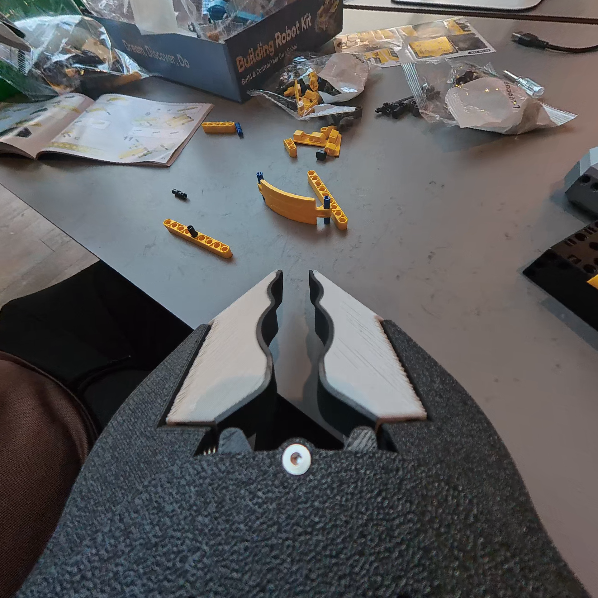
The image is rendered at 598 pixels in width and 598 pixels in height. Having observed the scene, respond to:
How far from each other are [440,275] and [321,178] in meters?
0.135

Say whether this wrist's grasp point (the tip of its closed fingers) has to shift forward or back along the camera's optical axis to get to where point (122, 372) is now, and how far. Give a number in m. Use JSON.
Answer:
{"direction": "forward", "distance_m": 0.132}

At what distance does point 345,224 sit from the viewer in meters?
0.193

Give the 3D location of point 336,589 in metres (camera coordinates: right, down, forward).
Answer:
(0.005, 0.043, 0.037)

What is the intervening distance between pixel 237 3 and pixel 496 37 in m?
0.333

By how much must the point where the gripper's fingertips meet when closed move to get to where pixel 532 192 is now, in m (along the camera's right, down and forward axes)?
(0.183, -0.069, 0.043)

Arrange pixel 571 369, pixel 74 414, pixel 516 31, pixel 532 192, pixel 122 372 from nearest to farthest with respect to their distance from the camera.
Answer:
1. pixel 571 369
2. pixel 532 192
3. pixel 74 414
4. pixel 122 372
5. pixel 516 31

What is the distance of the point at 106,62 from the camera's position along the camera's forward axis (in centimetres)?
34.7

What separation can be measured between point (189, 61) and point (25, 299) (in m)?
0.384

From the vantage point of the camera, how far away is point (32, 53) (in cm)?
32.6

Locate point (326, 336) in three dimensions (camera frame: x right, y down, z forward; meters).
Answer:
(0.012, 0.016, 0.106)

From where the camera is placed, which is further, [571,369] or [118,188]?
[118,188]

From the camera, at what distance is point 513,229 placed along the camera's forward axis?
18.1 cm

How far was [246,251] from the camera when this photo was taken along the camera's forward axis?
198 millimetres

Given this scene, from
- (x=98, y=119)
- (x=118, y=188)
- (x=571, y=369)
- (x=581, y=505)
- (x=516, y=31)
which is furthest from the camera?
(x=516, y=31)

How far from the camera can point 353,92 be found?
0.818 ft

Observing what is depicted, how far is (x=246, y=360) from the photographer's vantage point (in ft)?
0.260

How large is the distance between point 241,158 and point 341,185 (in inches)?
4.46

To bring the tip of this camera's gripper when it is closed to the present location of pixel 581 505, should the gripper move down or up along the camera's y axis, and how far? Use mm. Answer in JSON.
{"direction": "down", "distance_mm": 103}

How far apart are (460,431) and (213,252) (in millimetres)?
190

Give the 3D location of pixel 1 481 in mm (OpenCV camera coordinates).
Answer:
(-189, 116, 160)

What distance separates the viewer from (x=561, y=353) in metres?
0.138

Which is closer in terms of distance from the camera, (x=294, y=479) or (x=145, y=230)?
(x=294, y=479)

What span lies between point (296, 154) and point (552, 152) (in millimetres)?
223

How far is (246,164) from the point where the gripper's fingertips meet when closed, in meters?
0.167

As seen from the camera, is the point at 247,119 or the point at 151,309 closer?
the point at 247,119

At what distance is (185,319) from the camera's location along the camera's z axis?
0.174 m
